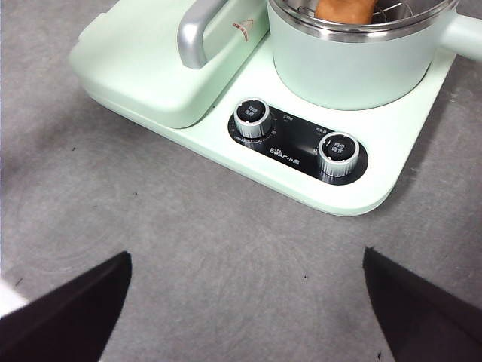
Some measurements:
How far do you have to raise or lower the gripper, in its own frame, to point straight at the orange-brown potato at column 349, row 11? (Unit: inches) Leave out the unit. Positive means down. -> -3.9
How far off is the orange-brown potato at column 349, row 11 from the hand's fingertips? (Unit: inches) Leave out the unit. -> 9.5
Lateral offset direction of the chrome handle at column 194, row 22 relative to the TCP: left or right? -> left
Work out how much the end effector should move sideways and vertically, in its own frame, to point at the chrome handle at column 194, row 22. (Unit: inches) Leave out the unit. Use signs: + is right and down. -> [-1.8, -3.7]
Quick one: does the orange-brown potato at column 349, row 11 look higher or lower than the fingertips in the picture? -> higher
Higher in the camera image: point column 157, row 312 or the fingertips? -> the fingertips
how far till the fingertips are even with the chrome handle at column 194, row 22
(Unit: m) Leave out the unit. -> 0.224
